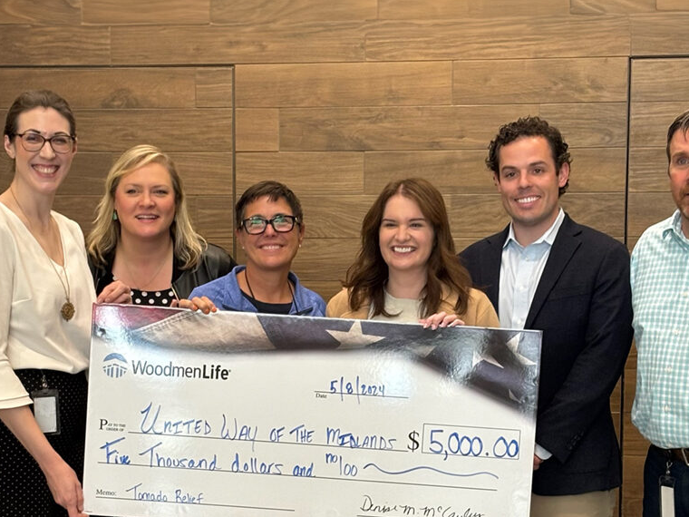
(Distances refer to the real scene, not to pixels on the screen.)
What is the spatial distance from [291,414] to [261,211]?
0.67 metres

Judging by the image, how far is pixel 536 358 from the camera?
217cm

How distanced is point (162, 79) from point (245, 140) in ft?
1.52

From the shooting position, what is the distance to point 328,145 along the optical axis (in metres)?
3.61

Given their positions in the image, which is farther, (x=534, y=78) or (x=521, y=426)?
(x=534, y=78)

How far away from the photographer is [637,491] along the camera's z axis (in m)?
3.53

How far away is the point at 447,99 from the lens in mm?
3512

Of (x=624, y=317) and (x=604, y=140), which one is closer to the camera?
(x=624, y=317)

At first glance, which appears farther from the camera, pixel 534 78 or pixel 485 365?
pixel 534 78

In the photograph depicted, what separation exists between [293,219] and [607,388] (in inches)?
42.8

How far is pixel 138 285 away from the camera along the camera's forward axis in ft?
8.91

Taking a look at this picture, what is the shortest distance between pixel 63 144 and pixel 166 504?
1057mm

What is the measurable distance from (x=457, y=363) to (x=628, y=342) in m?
0.58

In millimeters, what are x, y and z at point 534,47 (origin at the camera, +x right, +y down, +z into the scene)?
(806, -895, 3446)

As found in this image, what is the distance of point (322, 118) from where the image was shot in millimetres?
3604

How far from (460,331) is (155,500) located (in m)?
0.98

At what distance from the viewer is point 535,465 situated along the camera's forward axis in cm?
234

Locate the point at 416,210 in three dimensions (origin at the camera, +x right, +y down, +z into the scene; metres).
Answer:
(0.21, -0.14, 2.39)

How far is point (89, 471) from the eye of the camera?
7.60ft

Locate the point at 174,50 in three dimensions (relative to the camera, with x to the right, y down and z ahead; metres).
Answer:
(-0.76, -0.93, 3.67)

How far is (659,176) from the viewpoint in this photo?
343cm
